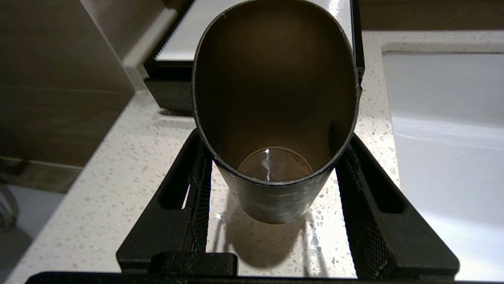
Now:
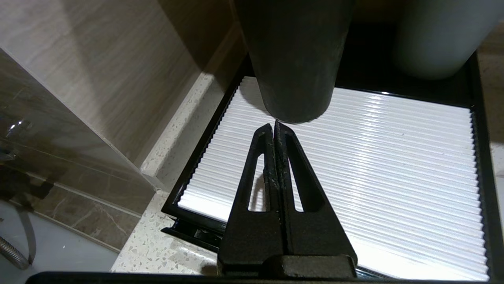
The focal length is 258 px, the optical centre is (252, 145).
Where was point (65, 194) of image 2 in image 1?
[43, 168]
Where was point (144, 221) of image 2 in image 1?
[128, 109]
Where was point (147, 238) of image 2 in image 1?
[132, 118]
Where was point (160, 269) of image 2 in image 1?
[144, 133]
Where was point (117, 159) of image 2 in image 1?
[104, 52]
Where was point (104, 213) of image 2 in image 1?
hidden
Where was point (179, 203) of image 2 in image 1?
[156, 59]
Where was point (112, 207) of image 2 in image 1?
hidden
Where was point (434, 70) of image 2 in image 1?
out of view
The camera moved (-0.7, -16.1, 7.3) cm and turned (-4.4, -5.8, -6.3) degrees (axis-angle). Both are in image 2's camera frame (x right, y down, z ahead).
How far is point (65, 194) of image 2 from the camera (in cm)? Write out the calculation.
Match in image 1: (43, 168)
Lens distortion: small
Corrected for the turn = (43, 168) rotated by (4.4, 5.8, 6.3) degrees = (83, 127)
Disparity in y = 127 − 194 = -67 px
Pixels from centre = 127 − 145 = -18 px
Depth = (focal length × move down − pixels from centre × move ahead) / disparity = (258 × (-16.1) − (-18) × 7.3) / (-67) = (-4153.8 − (-131.4)) / (-67) = -4022.4 / (-67) = 60.0 cm
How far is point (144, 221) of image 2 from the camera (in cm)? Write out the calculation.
Match in image 1: (128, 109)
Lens distortion: small
Corrected for the turn = (128, 109) rotated by (4.4, 5.8, 6.3) degrees = (163, 79)
Disparity in y = 79 − 221 = -142 px
Pixels from centre = 79 − 145 = -66 px
Depth = (focal length × move down − pixels from centre × move ahead) / disparity = (258 × (-16.1) − (-66) × 7.3) / (-142) = (-4153.8 − (-481.8)) / (-142) = -3672 / (-142) = 25.9 cm
